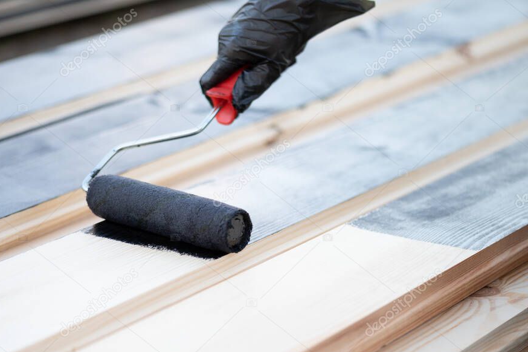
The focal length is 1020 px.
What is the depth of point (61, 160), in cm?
118.3
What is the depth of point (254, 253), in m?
0.993
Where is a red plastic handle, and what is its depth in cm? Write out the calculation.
Location: (225, 98)
Opposite edges: (222, 124), (227, 77)
Size in pixels = sqrt((227 - 222)**2 + (124 - 77)**2) = 47 px
Actual size ~ 5.1 cm
Depth = focal length * actual size / size in pixels = 1020 * 5.1 / 47 = 110.7 cm
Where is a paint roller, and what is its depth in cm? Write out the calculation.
Location: (168, 201)
Opposite edges: (90, 208), (244, 210)
Size in pixels = sqrt((244 - 90)**2 + (210 - 208)**2) = 154 px
Actual size ~ 15.3 cm
Depth = focal length * actual size / size in pixels = 1020 * 15.3 / 154 = 101.3 cm
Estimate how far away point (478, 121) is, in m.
1.241
